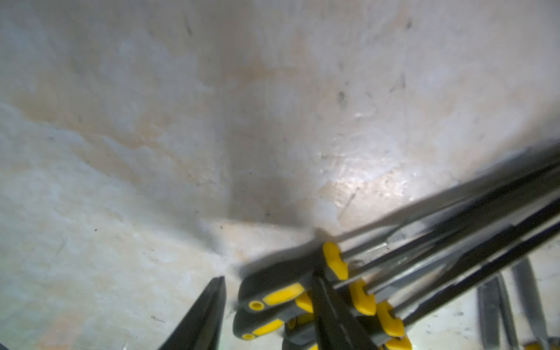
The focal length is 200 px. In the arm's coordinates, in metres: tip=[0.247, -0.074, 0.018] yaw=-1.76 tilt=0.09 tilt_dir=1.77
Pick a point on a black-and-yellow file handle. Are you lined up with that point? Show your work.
Black-and-yellow file handle: at (278, 283)
Going straight down, the gripper lands at: (272, 285)
Error right in the image ≈ 0.003 m
Error up in the image ≈ 0.001 m
Image right, in the arm's axes = (cos(yaw), sin(yaw)) = (cos(-1.76), sin(-1.76)) = (-0.188, -0.982)
Image up, in the arm's axes = (-sin(yaw), cos(yaw)) = (0.982, -0.188)
Move = error right × image right + error up × image up = 0.003 × (-0.188, -0.982) + 0.001 × (0.982, -0.188) = (0.000, -0.003) m
Target = tip + move = (0.247, -0.074) + (0.000, -0.003) = (0.247, -0.077) m
Length of the move = √(0.000² + (-0.003)²) = 0.003 m
Lined up (within 0.02 m)? 0.003 < 0.02, so yes
